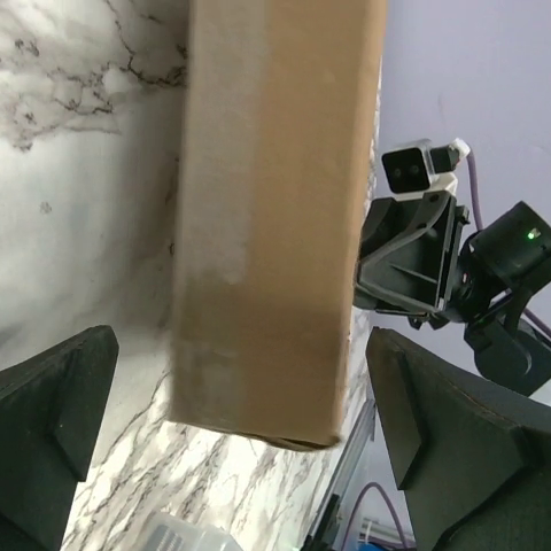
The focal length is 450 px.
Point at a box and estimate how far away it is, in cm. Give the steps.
Location: (284, 75)
Endpoints: (177, 213), (360, 225)
Span in pixels = √((360 - 177)² + (225 - 213)²) = 183 px
Real span ≈ 6.5 cm
Distance = focal length · real span / span in pixels = 450 · 6.5 / 183 = 16.0 cm
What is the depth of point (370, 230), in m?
0.375
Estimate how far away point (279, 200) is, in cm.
15.7
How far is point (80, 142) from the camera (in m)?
0.164
